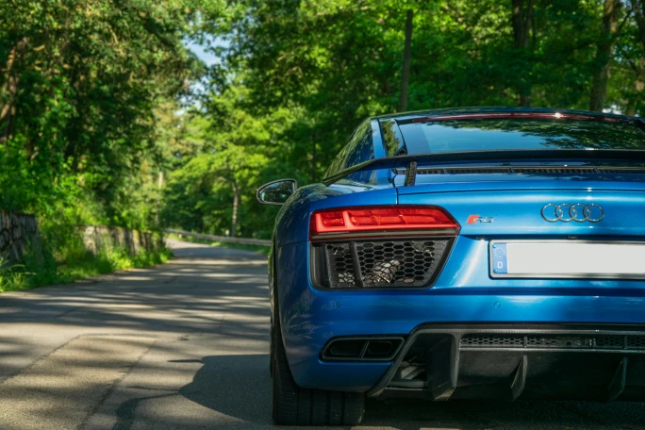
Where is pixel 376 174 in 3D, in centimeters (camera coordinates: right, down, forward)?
(23, -17, 402)

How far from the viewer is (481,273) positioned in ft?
12.0

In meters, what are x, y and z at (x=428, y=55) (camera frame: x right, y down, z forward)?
(3.51, -5.29, 31.53)

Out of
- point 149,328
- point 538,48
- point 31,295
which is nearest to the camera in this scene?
point 149,328

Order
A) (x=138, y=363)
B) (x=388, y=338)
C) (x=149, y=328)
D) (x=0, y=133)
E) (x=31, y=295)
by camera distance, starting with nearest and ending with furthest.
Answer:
(x=388, y=338) → (x=138, y=363) → (x=149, y=328) → (x=31, y=295) → (x=0, y=133)

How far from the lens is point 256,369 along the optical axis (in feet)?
20.1

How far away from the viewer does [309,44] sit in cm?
3407

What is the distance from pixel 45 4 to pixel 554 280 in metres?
14.9

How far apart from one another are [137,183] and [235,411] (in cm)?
2462

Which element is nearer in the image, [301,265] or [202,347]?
[301,265]

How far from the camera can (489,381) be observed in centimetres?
379

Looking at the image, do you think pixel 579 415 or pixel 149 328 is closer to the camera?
pixel 579 415

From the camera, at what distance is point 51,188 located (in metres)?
21.4

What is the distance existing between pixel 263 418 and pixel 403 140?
1463 millimetres

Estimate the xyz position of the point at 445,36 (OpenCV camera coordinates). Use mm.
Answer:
(4029, -5851, 31215)

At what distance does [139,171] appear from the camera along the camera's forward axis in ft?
93.0

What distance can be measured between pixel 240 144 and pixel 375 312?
66295 millimetres

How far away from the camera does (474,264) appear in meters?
3.67

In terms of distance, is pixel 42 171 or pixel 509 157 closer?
pixel 509 157

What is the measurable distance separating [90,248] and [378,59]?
630 inches

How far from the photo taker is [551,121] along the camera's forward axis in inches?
190

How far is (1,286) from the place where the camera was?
39.9ft

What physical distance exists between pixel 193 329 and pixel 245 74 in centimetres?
2813
